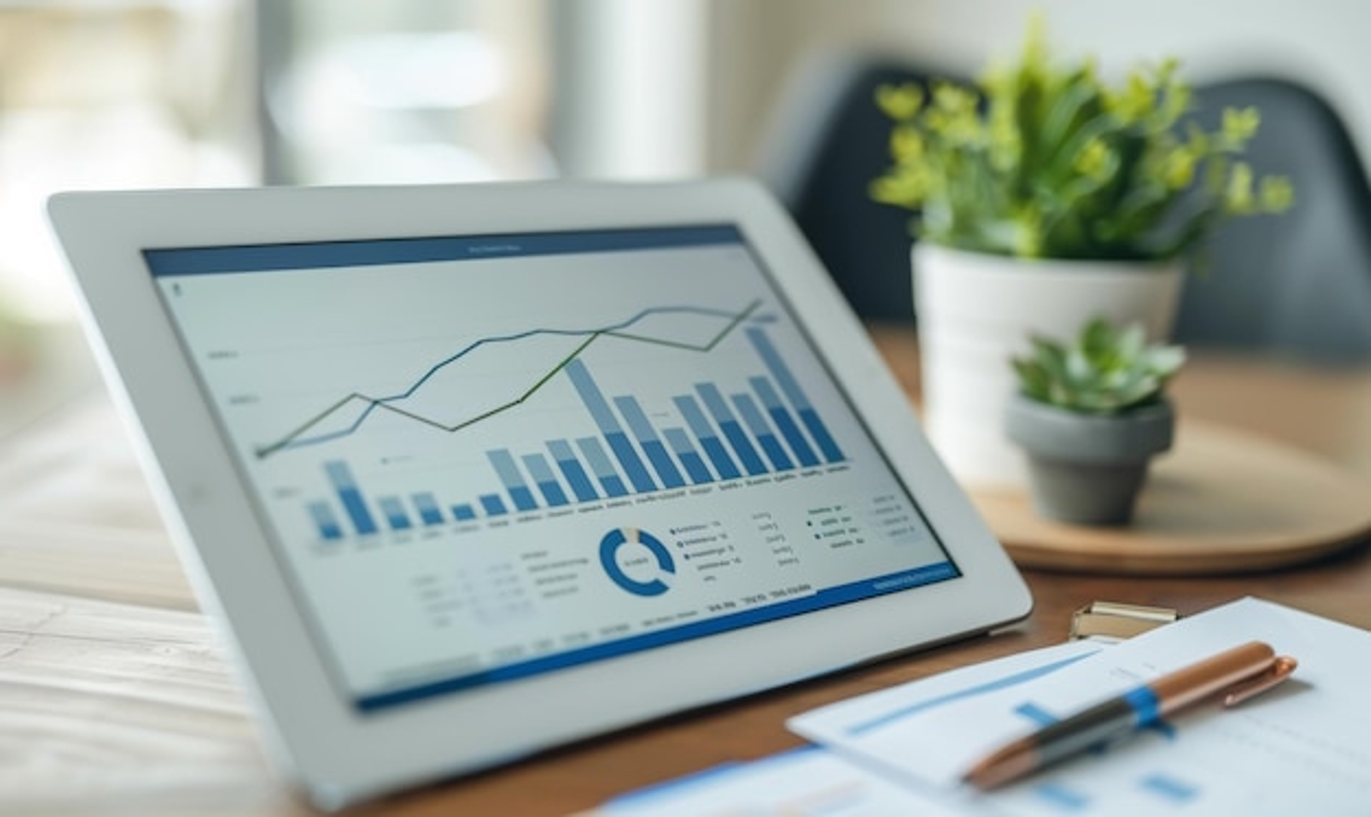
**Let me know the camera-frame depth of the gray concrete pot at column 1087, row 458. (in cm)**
86.3 centimetres

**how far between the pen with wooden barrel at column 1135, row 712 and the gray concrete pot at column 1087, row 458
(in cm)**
19.6 centimetres

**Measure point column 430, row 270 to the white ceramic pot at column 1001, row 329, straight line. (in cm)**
28.3 centimetres

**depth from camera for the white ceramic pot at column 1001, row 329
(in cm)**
95.6 centimetres

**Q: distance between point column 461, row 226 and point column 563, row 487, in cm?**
10.5 centimetres

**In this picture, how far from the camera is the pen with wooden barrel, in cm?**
68.0 centimetres

